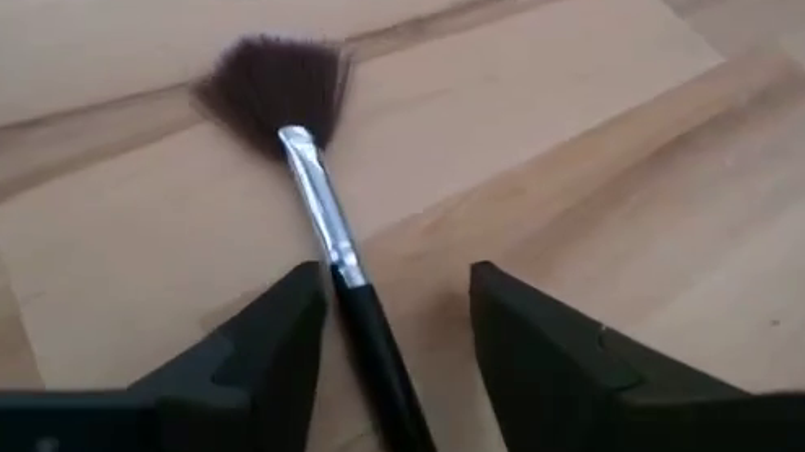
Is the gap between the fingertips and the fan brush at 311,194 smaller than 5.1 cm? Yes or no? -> Yes
